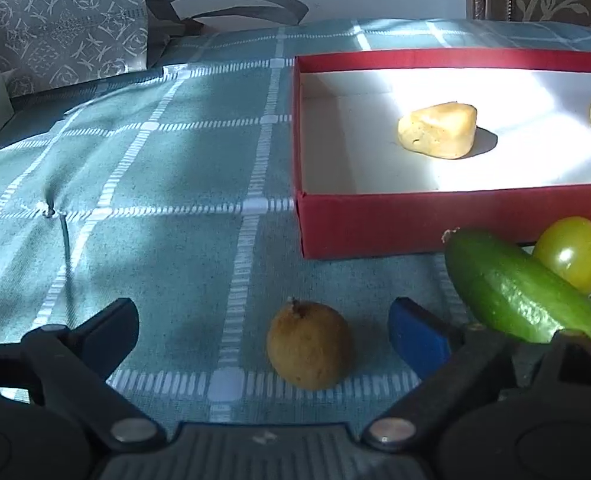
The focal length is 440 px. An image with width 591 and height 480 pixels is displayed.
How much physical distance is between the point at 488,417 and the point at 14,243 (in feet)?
0.81

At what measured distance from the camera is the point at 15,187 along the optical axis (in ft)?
0.86

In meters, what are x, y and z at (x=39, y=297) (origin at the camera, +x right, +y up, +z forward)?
(-0.122, -0.030, 0.186)

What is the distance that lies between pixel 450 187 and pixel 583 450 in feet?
0.61

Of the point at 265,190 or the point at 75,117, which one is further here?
the point at 75,117

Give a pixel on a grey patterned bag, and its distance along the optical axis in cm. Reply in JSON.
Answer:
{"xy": [53, 25], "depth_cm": 36.7}

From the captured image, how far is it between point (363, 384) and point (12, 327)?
155 mm

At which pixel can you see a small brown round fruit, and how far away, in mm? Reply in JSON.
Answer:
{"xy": [308, 344], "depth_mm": 140}

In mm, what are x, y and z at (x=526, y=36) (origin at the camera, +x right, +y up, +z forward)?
(289, 239, 443)

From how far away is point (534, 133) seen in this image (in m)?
0.26

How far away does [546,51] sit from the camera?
0.990 feet

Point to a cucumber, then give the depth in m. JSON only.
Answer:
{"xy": [518, 288], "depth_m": 0.138}

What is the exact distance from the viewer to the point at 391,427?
0.07 metres

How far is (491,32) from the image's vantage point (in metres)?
0.46

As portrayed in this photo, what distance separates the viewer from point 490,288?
14.5cm

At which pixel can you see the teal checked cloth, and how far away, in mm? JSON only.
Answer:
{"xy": [100, 188], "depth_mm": 251}

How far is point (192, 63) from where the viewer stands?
0.40m

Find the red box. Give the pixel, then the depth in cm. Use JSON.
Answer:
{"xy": [416, 217], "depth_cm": 17.3}

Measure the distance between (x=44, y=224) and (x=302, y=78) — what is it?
0.21 metres

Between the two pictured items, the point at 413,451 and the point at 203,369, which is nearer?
the point at 413,451

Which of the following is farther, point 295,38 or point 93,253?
point 295,38

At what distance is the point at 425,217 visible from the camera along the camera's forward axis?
0.17 meters
